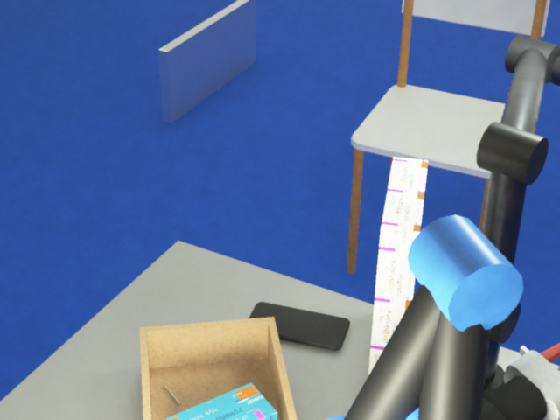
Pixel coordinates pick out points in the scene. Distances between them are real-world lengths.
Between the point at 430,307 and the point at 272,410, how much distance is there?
353mm

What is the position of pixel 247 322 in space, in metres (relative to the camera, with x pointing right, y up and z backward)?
(-0.049, -0.167, -1.461)

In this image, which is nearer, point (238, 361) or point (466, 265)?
point (466, 265)

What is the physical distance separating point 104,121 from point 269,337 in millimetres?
2492

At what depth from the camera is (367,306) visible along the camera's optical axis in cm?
161.7

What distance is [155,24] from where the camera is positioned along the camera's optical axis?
463.8 cm

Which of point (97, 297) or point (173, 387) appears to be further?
point (97, 297)

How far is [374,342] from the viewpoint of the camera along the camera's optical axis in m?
1.396

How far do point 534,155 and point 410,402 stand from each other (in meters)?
0.346

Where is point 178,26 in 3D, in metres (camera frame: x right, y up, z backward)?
(-0.475, 0.862, -4.615)

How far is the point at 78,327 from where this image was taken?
275.9 cm

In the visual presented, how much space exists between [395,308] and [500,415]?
0.308m

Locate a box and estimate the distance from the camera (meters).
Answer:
[396, 249], 1.304 meters

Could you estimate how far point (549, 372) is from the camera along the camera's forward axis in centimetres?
111.8

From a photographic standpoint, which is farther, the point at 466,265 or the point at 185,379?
the point at 185,379

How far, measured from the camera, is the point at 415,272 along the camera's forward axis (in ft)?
3.462

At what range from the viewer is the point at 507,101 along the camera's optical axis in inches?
53.26

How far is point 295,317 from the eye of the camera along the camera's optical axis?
5.179 ft
